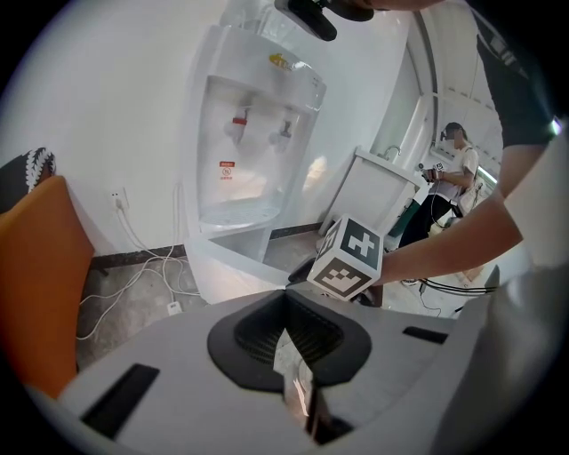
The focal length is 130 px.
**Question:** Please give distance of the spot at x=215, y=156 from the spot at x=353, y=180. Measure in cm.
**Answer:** 99.1 cm

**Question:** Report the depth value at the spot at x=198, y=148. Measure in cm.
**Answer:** 20.0 cm

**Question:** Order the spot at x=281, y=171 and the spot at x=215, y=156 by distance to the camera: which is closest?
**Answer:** the spot at x=215, y=156

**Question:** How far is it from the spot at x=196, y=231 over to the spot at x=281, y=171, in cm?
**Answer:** 27.2 cm

